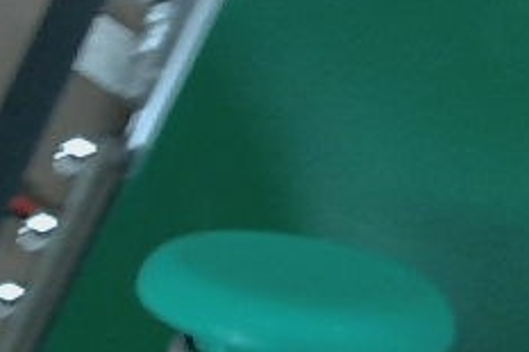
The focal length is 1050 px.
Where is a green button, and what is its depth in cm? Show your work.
Pixel: (291, 312)
Edges: (142, 298), (452, 326)
Size in the image = sqrt((452 - 142)^2 + (326 - 298)^2) = 311 px
True size: about 4.0 cm
Depth = focal length * true size / size in the image = 1050 * 4.0 / 311 = 13.5 cm
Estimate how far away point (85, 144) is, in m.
0.190
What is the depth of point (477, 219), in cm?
18.7
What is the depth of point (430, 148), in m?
0.185
